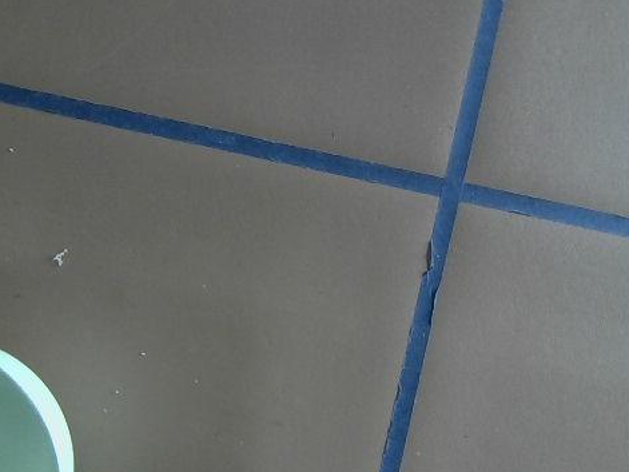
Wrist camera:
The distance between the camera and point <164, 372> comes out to 32.1 centimeters.
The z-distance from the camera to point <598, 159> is 31.8 centimeters.
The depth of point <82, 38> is 31.9 centimeters.
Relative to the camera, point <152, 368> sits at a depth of 32.1 centimeters.
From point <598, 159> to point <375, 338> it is 14.7 centimeters.
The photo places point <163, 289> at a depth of 32.0 centimeters.
